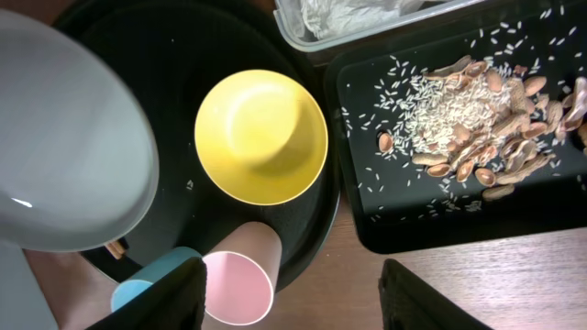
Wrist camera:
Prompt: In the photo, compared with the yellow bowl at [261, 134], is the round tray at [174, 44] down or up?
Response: up

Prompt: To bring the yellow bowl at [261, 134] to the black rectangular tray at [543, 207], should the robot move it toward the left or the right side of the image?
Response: right

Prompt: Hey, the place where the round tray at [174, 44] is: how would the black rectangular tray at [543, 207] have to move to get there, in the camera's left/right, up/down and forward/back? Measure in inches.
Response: left 13.9; up 6.4; forward 1.0

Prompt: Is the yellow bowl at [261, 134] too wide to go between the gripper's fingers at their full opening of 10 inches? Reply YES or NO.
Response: NO

